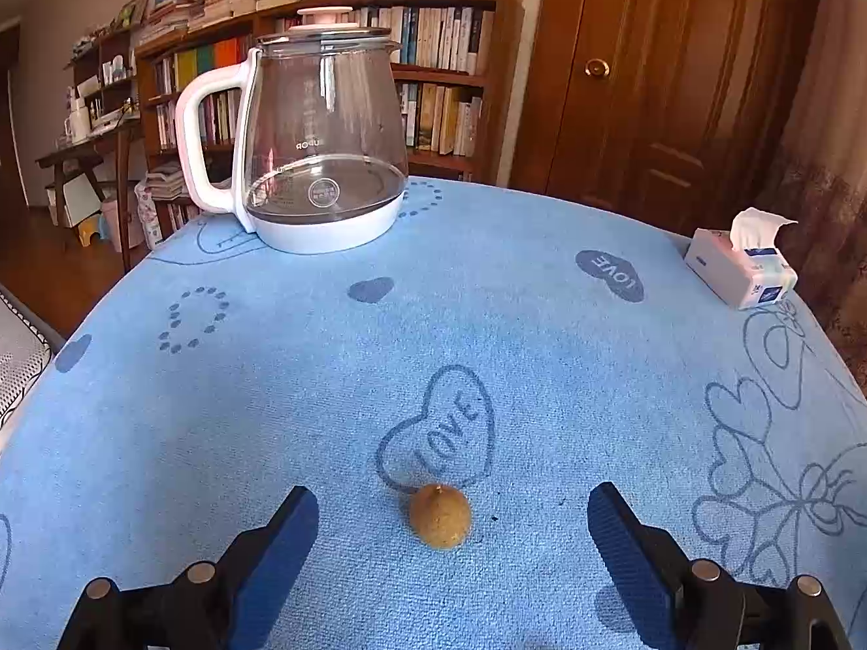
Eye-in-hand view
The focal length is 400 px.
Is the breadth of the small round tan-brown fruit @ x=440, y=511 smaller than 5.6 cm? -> yes
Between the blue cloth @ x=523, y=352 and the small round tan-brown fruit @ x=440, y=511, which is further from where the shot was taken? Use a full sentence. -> For the small round tan-brown fruit @ x=440, y=511 versus the blue cloth @ x=523, y=352, the deeper object is the blue cloth.
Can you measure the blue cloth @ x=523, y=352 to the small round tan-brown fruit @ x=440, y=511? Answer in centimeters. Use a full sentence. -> The small round tan-brown fruit @ x=440, y=511 lies at a distance from the blue cloth @ x=523, y=352 of about 12.9 cm.
